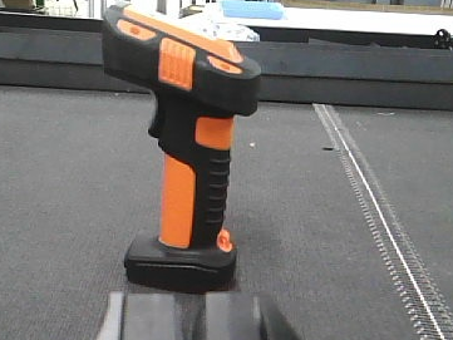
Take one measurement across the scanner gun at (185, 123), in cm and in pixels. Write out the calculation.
Actual span ≈ 17.8 cm
Edges: (178, 20), (197, 288)
Span in pixels = √((197 - 178)² + (288 - 20)²) = 269 px
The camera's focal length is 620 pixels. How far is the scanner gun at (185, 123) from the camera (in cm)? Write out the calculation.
Depth = focal length · actual span / span in pixels = 620 · 17.8 / 269 = 41.0 cm
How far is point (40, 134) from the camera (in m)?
0.730
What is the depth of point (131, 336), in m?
0.100
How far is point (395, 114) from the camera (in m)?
0.883
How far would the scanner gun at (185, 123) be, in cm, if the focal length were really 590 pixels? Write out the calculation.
Depth = focal length · actual span / span in pixels = 590 · 17.8 / 269 = 39.0 cm
